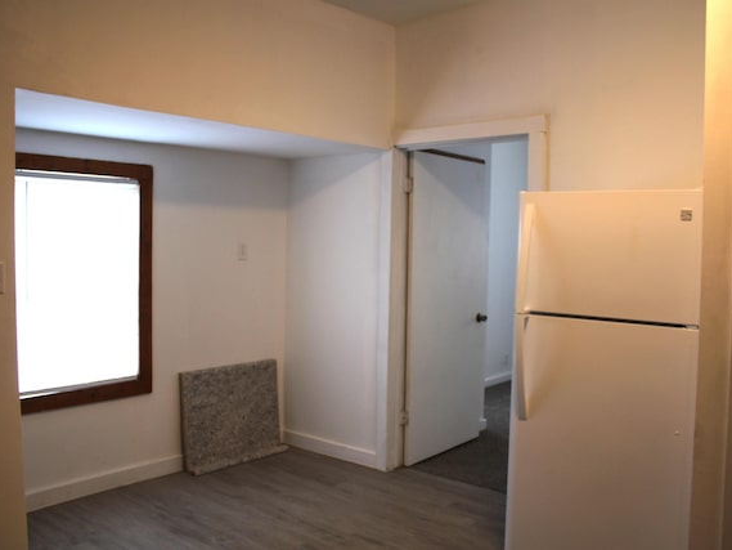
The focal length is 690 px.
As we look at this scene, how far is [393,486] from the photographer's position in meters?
3.95

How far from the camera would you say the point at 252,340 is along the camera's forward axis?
14.8ft

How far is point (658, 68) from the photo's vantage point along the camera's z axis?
3111 millimetres

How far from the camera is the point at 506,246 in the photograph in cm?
678

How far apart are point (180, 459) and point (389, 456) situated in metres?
1.25

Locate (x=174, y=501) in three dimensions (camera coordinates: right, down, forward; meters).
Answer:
(-1.01, 1.20, 3.66)

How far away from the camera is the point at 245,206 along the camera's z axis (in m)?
4.43

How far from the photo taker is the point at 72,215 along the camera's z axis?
3670mm

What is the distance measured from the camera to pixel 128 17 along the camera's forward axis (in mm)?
2849

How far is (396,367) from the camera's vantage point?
4.23 metres

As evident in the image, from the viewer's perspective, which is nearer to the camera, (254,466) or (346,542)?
(346,542)

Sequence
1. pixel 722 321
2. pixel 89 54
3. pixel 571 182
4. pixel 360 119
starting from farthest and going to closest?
pixel 360 119
pixel 571 182
pixel 89 54
pixel 722 321

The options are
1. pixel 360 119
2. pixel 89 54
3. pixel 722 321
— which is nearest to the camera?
pixel 722 321

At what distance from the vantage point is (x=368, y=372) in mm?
4285

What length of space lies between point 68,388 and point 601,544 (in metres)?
2.70

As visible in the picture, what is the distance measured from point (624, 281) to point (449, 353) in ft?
6.86

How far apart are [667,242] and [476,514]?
70.7 inches

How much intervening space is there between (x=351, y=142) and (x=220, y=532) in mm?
2156

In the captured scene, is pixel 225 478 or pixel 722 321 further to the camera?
pixel 225 478

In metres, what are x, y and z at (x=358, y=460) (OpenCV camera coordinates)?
(-0.05, 1.16, 4.32)

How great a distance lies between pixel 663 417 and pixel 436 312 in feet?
6.78

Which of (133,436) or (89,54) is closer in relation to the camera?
(89,54)

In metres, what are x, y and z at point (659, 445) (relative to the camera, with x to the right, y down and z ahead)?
(1.05, 0.61, 2.49)
